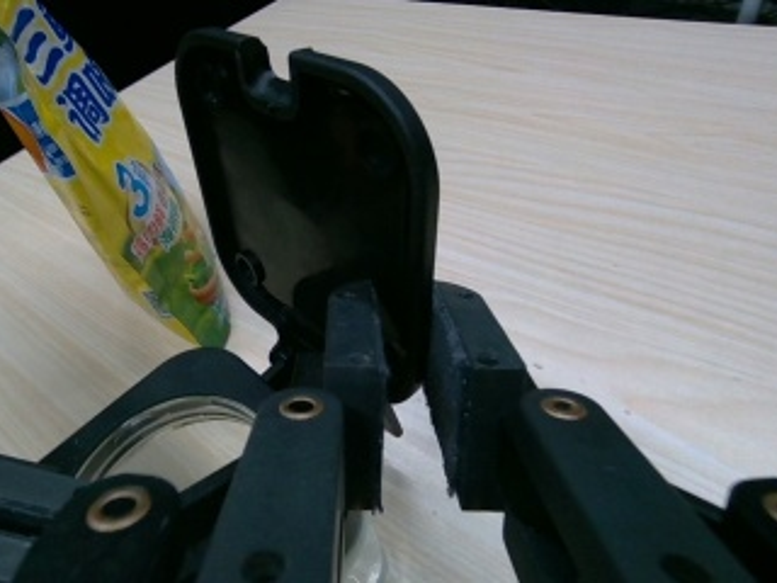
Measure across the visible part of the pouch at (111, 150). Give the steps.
Real span ≈ 4.4 cm
Opposite edges: (53, 190), (143, 129)
Apparent span = √((143 − 53)² + (190 − 129)²) = 109 px
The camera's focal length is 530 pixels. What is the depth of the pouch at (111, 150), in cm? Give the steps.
Depth = focal length × real span / apparent span = 530 × 4.4 / 109 = 21.4 cm
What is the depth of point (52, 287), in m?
0.320
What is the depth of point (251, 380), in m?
0.138
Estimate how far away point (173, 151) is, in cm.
40.9
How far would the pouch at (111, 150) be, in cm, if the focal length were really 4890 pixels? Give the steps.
Depth = focal length × real span / apparent span = 4890 × 4.4 / 109 = 197.4 cm
